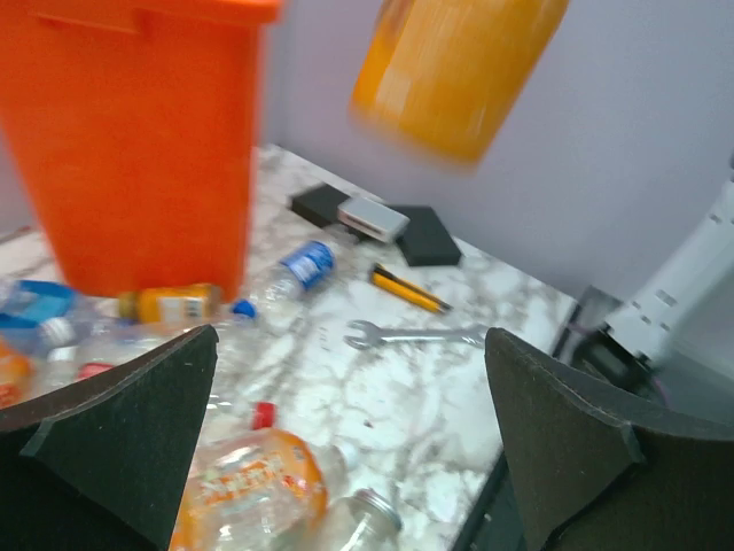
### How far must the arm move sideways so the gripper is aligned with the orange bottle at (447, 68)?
right: 1.4 in

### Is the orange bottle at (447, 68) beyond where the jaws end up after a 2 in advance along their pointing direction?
yes

